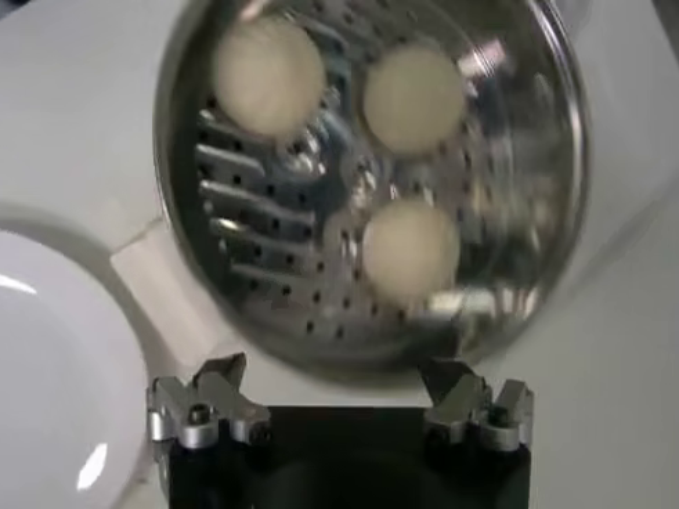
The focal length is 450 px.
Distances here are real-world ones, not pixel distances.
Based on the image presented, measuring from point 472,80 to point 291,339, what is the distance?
0.831 feet

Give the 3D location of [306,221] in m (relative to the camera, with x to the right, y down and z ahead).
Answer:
(-0.025, -0.024, 0.334)

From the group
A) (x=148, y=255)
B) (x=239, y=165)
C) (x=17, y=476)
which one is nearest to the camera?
(x=148, y=255)

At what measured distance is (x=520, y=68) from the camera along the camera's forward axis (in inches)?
13.88

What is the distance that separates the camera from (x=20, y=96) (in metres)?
0.387

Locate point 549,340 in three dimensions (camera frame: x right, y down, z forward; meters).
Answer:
(0.277, 0.115, 0.615)

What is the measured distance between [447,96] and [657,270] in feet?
1.778

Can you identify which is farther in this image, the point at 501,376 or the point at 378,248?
the point at 501,376

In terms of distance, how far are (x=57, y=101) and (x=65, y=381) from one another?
259mm

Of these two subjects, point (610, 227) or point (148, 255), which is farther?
point (610, 227)

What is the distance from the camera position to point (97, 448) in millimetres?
418

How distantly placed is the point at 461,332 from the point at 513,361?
303 millimetres

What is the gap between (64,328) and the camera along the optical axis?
40.0cm

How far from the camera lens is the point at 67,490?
0.412 meters

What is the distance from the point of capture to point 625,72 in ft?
2.091

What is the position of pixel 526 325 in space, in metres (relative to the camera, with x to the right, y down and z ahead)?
(0.128, 0.049, 0.320)

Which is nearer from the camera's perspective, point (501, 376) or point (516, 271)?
point (516, 271)

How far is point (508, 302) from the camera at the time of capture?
0.322 m

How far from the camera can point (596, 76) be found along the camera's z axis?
61.9 centimetres

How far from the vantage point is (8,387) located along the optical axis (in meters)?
0.392

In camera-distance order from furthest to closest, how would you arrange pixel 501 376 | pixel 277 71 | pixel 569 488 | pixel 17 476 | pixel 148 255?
pixel 569 488 → pixel 501 376 → pixel 17 476 → pixel 277 71 → pixel 148 255

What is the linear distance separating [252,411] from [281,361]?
109mm

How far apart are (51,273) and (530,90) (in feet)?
1.401
